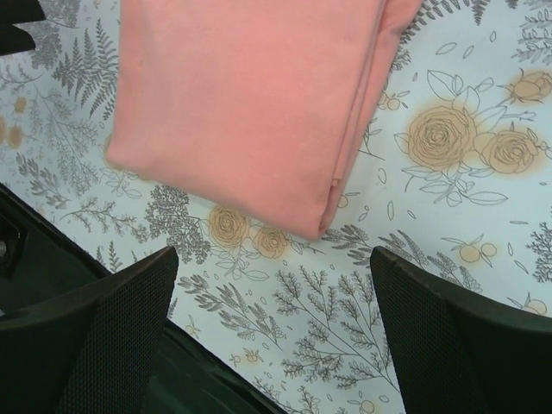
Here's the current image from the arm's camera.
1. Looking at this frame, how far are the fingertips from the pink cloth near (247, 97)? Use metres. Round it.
The gap is 0.14 m.
